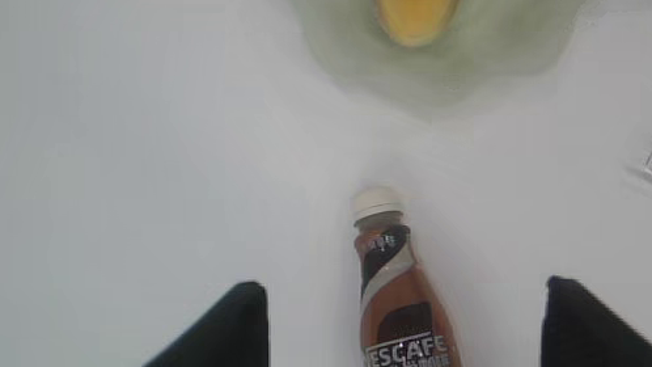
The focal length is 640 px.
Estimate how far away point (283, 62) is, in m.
0.456
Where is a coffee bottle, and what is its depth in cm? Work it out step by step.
Pixel: (414, 361)
Edge pixels: (360, 337), (448, 316)
Apparent size = √((448 - 360)² + (337 - 316)²) = 90 px
Real size ≈ 5.5 cm
Distance = focal length × real size / apparent size = 640 × 5.5 / 90 = 39.1 cm
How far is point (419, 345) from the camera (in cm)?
37.3
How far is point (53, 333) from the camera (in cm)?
43.0
